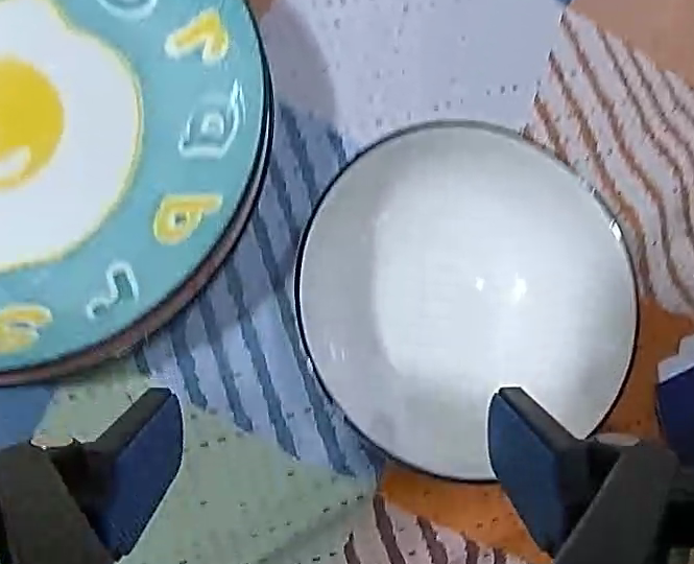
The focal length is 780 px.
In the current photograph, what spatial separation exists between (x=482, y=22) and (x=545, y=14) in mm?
36

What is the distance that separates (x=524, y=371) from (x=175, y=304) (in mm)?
135

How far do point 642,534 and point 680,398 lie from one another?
0.259 m

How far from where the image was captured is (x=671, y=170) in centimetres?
34.3

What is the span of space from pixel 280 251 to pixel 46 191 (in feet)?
0.302

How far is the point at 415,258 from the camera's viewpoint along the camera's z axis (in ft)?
0.973

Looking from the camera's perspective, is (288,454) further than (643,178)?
No

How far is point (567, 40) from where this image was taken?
0.354 meters

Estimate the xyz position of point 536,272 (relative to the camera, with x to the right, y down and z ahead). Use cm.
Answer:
(7.2, -0.3, 29.2)

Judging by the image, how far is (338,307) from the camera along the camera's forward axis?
0.883 ft

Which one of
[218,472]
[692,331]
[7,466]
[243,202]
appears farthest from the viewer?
[692,331]

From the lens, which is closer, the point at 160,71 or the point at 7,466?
the point at 7,466

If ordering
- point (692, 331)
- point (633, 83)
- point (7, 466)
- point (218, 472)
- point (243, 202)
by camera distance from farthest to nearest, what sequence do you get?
1. point (633, 83)
2. point (692, 331)
3. point (218, 472)
4. point (243, 202)
5. point (7, 466)

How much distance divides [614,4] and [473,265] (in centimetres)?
17.4

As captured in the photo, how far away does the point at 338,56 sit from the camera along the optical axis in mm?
327

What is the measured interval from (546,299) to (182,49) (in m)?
0.168

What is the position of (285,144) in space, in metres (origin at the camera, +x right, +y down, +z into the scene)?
(-0.025, -0.056, 0.312)

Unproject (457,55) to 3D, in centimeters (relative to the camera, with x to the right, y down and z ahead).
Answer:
(5.0, -10.1, 33.9)

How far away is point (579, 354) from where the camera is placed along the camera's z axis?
27.7cm

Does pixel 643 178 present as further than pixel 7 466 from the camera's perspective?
Yes

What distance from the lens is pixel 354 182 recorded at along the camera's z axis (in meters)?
0.256

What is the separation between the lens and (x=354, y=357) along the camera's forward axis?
0.273 m

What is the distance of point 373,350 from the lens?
288mm
